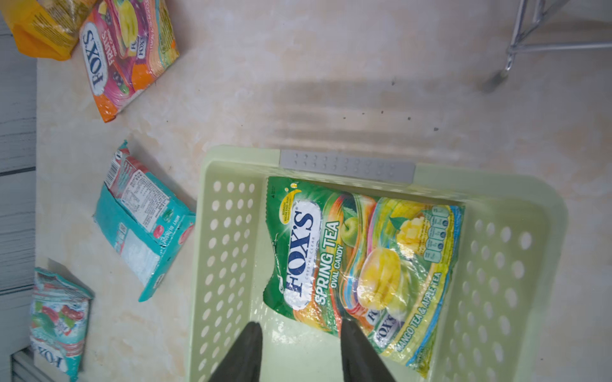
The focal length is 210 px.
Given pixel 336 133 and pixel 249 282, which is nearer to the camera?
pixel 336 133

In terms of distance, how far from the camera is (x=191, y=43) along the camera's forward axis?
10.50 inches

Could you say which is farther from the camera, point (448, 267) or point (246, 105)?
point (246, 105)

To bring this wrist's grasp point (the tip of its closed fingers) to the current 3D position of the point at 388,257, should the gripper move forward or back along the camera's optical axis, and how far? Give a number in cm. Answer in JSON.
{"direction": "forward", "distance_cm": 8.1}

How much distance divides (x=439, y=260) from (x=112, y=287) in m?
0.465

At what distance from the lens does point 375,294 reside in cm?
18.1

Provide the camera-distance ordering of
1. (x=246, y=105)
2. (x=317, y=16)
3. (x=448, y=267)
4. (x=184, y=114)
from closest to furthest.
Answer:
(x=448, y=267) < (x=317, y=16) < (x=246, y=105) < (x=184, y=114)

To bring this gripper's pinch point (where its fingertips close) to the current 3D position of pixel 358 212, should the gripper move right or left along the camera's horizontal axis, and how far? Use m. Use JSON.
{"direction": "right", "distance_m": 0.047}

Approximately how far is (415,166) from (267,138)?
0.543ft

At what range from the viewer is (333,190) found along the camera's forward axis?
0.188 metres

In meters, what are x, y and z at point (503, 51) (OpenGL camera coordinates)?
(0.155, 0.110, -0.165)

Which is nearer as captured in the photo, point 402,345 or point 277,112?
point 402,345

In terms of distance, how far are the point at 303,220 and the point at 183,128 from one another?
207mm

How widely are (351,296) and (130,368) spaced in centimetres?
40.1

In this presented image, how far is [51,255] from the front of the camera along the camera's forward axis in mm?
408

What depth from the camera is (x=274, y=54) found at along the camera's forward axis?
0.229 meters

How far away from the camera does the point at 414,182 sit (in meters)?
0.117

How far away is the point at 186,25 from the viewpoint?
0.878ft

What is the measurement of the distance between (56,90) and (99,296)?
34.1 cm

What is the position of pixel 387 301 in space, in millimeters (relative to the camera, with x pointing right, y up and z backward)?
(71, -76, -178)

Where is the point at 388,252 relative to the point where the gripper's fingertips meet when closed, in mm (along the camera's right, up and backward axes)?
(70, 13, -81)

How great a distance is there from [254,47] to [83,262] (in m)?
0.438

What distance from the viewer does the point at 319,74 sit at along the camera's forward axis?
21.4cm

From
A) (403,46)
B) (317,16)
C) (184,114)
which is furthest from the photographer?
(184,114)

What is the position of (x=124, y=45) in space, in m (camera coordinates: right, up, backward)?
(-0.223, 0.186, -0.270)

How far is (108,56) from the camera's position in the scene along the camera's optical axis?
0.941 feet

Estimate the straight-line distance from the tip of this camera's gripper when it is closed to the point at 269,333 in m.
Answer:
0.184
